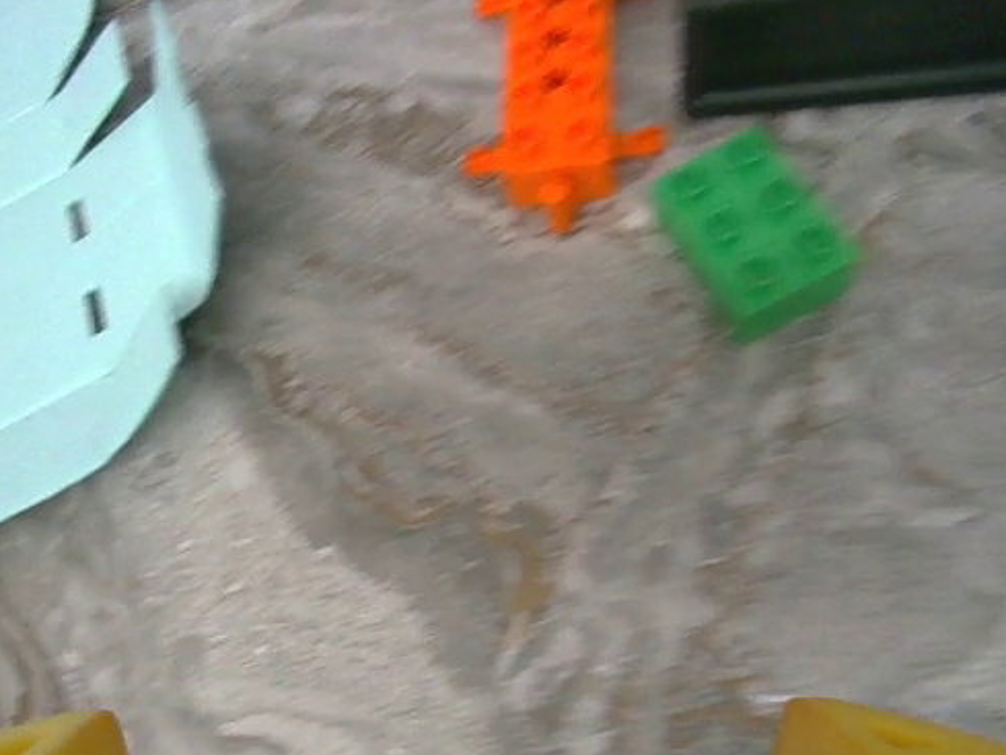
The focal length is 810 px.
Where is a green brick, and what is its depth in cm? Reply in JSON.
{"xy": [756, 229], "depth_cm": 20.4}
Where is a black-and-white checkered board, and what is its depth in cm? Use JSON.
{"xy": [893, 29], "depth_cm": 20.6}
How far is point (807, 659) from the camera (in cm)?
18.8
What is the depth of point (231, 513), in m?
0.243
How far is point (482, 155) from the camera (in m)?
0.254
